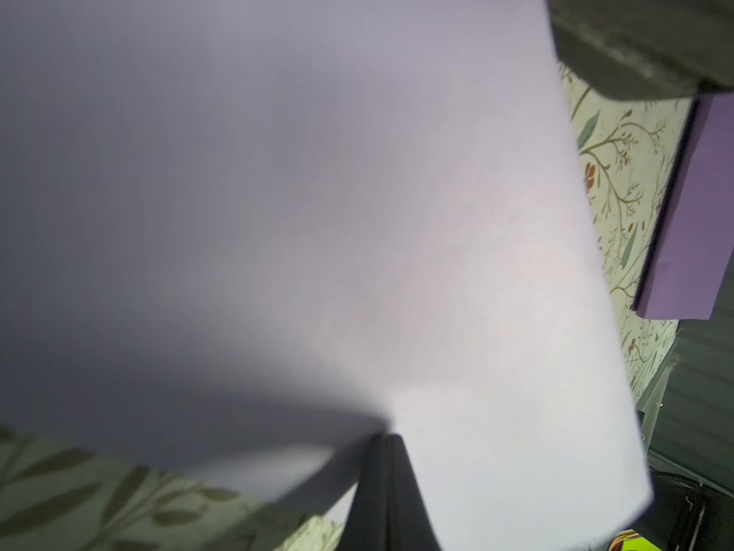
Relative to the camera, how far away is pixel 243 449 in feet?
0.227

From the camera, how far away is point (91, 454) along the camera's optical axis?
0.054 metres

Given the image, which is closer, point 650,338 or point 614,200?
point 614,200

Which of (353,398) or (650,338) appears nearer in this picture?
(353,398)

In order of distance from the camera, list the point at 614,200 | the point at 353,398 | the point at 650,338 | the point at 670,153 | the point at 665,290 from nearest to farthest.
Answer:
the point at 353,398 < the point at 614,200 < the point at 670,153 < the point at 665,290 < the point at 650,338

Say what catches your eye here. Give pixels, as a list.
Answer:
- paper (277, 215)

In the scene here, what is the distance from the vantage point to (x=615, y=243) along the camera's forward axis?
191mm

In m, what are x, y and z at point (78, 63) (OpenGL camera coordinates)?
(-0.038, 0.027, -0.043)

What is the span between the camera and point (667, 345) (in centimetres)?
44.1

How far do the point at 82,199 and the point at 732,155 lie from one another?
37.4 cm

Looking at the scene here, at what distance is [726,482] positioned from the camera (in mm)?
530

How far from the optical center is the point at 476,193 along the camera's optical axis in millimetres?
68

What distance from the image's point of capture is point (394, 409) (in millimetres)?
87

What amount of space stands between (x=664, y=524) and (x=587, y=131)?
0.416 metres

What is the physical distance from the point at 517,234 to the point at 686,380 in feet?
2.360

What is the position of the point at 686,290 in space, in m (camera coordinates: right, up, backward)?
(0.276, -0.012, -0.251)

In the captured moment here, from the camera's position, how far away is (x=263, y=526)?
7.9 centimetres

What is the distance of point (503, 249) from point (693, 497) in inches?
17.88
